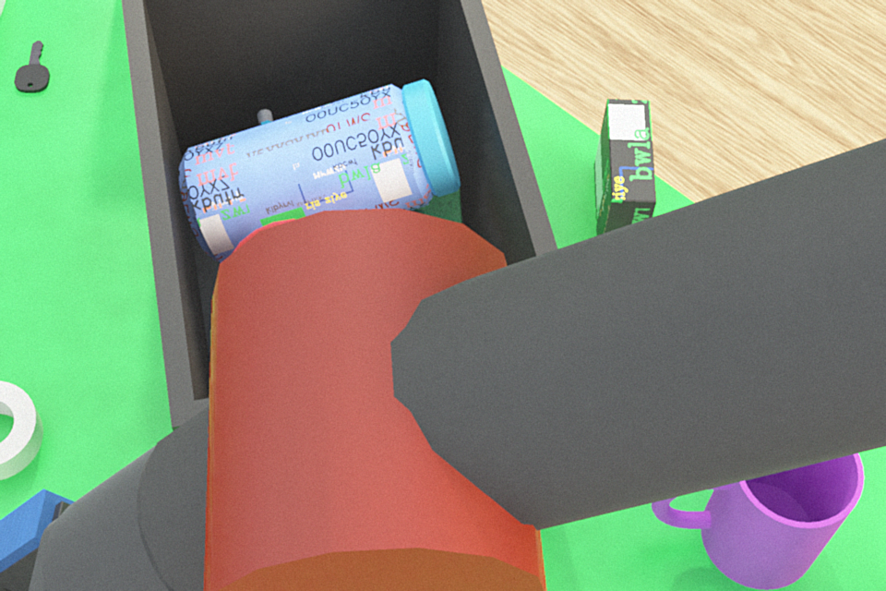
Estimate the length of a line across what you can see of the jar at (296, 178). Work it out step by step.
Real size ~ 14.6 cm
Edge pixels: (187, 211), (446, 133)
Size in pixels = sqrt((446 - 187)**2 + (211 - 133)**2) = 270 px
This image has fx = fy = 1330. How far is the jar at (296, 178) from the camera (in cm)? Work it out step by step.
Distance = focal length * real size / size in pixels = 1330 * 14.6 / 270 = 71.9 cm
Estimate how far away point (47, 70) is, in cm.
93.7
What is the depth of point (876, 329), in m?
0.309
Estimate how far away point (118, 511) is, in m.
0.437
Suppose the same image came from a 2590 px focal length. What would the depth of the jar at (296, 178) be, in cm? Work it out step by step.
Distance = focal length * real size / size in pixels = 2590 * 14.6 / 270 = 140.1 cm
